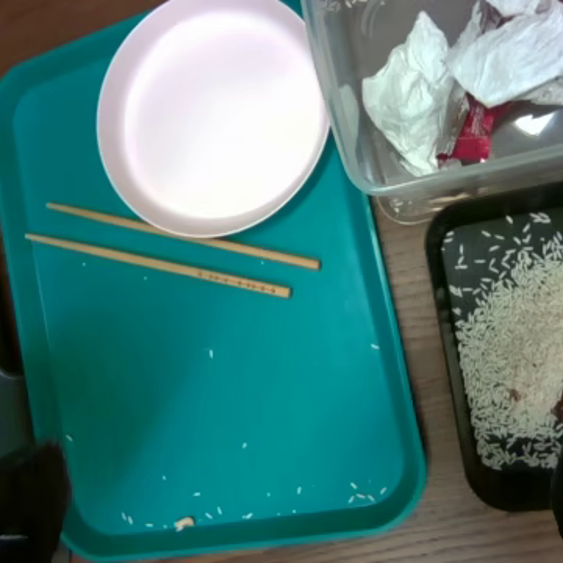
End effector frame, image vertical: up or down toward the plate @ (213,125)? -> up
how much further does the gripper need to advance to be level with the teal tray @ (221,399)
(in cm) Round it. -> 24
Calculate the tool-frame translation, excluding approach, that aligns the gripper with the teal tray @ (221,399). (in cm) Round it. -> left: 7, down: 17
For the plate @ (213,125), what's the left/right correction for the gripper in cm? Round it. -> left: 8
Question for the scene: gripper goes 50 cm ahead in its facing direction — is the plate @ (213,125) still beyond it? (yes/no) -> no
